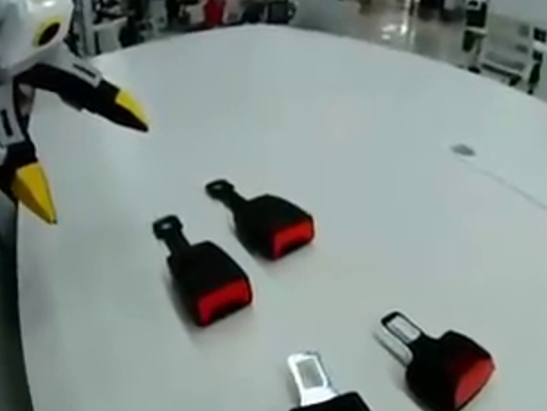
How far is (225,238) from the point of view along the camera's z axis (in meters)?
0.37

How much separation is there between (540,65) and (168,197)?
114.69 inches

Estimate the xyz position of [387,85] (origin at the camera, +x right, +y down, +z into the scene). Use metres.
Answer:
(0.251, -0.278, 0.813)

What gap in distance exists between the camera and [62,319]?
0.29 m

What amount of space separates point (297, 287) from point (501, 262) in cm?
20.5

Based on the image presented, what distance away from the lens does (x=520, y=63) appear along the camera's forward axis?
2387 millimetres

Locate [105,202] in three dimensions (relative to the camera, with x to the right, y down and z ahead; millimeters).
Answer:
(-210, -8, 445)

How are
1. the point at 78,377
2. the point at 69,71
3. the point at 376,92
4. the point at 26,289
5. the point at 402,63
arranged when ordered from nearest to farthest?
the point at 78,377 < the point at 69,71 < the point at 26,289 < the point at 376,92 < the point at 402,63

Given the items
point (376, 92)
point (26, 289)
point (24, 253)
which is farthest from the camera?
point (376, 92)

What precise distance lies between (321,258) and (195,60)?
0.95 m

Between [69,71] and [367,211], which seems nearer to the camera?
[69,71]

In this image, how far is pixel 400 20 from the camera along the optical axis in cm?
468.1

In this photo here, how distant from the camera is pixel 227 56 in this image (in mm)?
1105

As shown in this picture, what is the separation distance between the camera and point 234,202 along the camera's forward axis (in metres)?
0.41

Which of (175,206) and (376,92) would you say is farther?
(376,92)

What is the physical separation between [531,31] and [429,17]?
253.0cm

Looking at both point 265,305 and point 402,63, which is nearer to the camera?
point 265,305

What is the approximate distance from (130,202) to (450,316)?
369mm

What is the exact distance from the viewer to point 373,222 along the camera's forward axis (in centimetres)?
38.6

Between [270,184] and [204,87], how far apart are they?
472mm

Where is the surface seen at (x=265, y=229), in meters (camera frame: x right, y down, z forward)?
(-0.007, 0.021, 0.337)

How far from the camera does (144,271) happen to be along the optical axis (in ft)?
1.12

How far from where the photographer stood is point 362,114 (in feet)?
2.13
